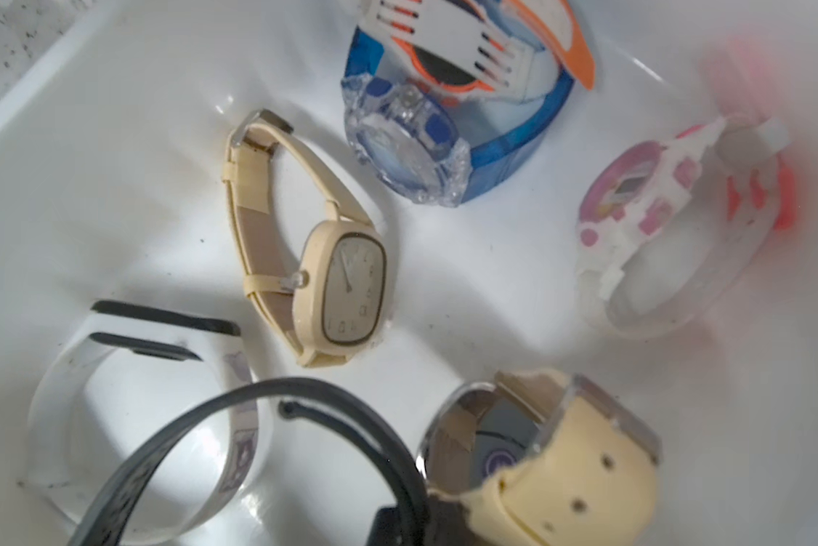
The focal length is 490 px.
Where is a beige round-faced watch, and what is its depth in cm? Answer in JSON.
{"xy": [320, 302], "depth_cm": 12.3}
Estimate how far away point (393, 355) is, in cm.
14.7
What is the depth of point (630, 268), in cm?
14.3
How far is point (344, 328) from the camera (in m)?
0.13
